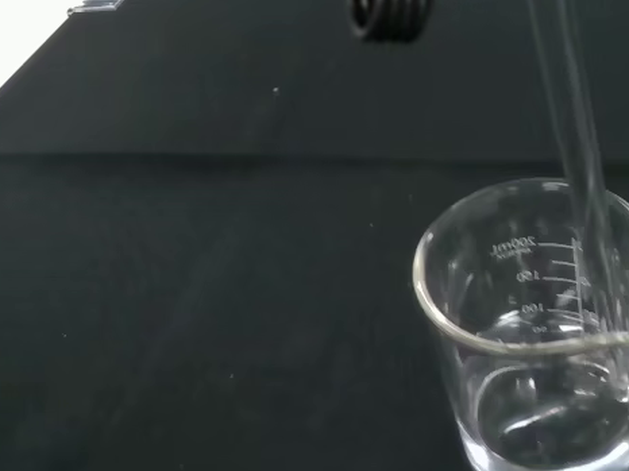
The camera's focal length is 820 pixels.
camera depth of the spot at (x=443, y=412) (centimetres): 32
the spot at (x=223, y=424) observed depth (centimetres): 34
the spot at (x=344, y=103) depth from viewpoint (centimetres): 48
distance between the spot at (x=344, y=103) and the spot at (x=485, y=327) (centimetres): 23
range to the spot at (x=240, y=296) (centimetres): 39
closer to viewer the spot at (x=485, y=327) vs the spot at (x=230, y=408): spot at (x=485, y=327)
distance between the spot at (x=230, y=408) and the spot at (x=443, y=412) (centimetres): 9
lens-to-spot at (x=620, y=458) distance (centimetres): 26
